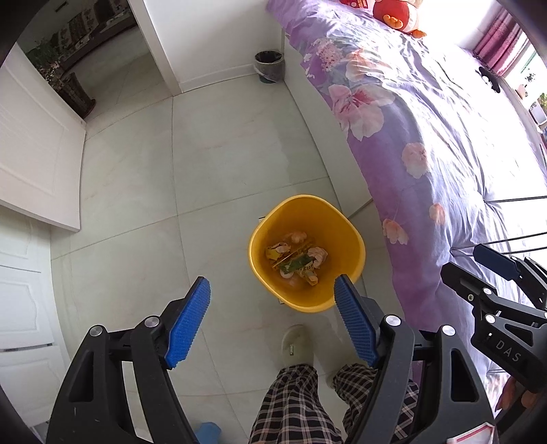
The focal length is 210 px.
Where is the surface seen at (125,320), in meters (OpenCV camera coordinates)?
(-0.664, 0.430, 0.706)

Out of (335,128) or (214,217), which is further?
(214,217)

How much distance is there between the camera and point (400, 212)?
0.38 metres

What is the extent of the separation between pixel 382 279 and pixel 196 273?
2.232 feet

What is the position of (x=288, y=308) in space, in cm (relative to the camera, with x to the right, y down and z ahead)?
(5.8, 30.9, 73.7)

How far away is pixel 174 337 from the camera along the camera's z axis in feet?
0.24

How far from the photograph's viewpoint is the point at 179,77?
0.89 m

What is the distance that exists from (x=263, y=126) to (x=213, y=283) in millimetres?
736

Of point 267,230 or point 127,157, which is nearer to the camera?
point 267,230

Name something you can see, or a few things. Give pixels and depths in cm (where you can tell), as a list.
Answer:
- white door (37, 144)
- small dark bin (270, 67): 86.2 cm
- purple floral cover (427, 137): 34.6 cm
- yellow bin (336, 222): 45.8 cm

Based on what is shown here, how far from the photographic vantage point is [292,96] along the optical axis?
977 mm

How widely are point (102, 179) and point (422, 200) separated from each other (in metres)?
1.37

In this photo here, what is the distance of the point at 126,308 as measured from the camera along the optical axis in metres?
0.72

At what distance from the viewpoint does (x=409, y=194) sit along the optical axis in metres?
0.36

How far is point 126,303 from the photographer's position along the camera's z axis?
72.5 cm

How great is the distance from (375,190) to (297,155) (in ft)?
1.71

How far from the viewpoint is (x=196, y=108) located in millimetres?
961

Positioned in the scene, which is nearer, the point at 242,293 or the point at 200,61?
the point at 242,293
